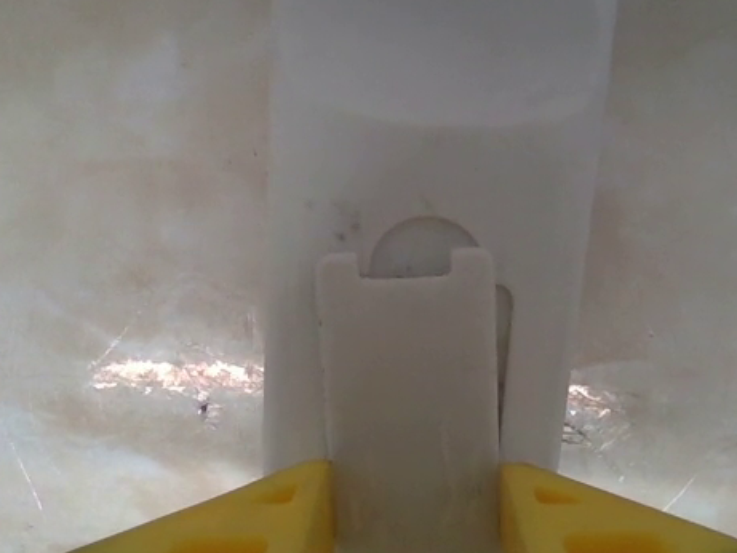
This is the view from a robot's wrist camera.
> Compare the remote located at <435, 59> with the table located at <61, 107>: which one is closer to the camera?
The remote is closest.
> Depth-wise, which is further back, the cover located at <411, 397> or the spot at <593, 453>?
The spot at <593, 453> is the farther one.
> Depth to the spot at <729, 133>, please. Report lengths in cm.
Around 10.1 centimeters.
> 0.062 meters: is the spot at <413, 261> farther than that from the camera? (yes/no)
Yes
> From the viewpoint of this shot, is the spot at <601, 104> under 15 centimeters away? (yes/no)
Yes
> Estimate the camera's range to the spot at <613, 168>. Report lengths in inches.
4.1 inches or so.
